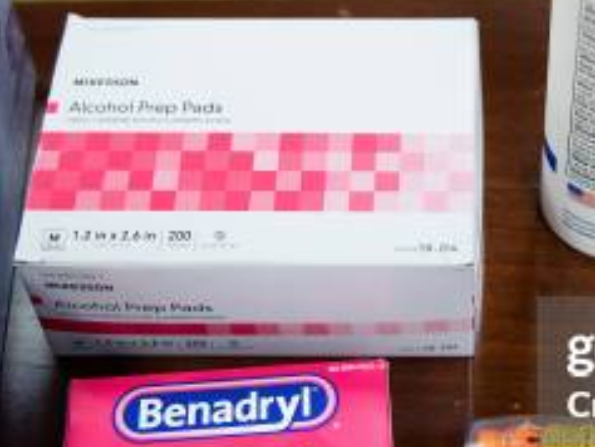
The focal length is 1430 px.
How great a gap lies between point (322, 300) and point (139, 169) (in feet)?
0.29

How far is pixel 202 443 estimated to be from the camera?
0.56 m

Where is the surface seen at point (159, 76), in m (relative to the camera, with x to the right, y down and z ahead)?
(-0.06, -0.06, 0.61)

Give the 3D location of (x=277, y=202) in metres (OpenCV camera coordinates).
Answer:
(-0.01, -0.01, 0.56)

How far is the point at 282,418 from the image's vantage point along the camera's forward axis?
0.57m

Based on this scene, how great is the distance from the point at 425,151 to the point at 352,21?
0.08 m

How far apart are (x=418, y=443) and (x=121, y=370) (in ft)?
0.43

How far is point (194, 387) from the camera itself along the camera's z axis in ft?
1.90

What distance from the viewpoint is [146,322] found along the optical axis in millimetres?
592

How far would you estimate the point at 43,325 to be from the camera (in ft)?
1.97

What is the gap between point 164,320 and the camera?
59 centimetres

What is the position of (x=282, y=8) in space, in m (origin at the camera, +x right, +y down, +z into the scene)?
(-0.01, -0.11, 0.70)

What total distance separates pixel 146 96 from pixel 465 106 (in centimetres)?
13

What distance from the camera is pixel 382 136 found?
58 cm

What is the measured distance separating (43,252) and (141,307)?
5cm

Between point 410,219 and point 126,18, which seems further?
point 126,18

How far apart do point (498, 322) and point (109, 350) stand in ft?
0.55

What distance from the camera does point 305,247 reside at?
1.81 feet

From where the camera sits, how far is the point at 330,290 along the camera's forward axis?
562 mm
